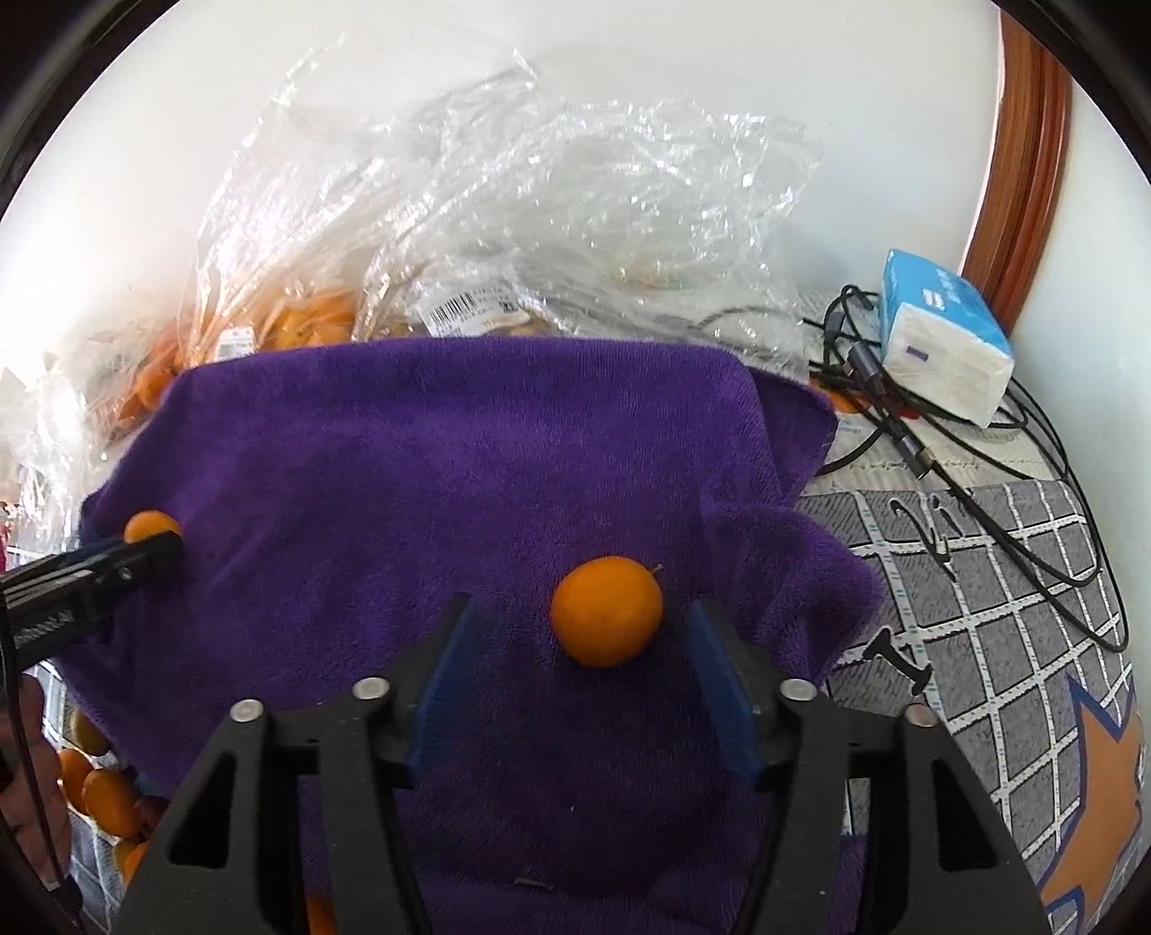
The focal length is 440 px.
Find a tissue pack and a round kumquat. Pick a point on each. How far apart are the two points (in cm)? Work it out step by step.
Tissue pack: pixel (943, 338), depth ~ 18.2 cm
Round kumquat: pixel (606, 610), depth ~ 11.5 cm
Gap across the image ~ 23.4 cm
Depth gap = 18.2 - 11.5 = 6.7 cm
Total distance = sqrt(gap across the image**2 + depth gap**2) = sqrt(23.4**2 + 6.7**2) = 24.3 cm
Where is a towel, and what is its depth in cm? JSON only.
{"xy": [432, 446], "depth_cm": 18.6}
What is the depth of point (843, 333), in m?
0.247
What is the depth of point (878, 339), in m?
0.257
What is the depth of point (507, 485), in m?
0.172
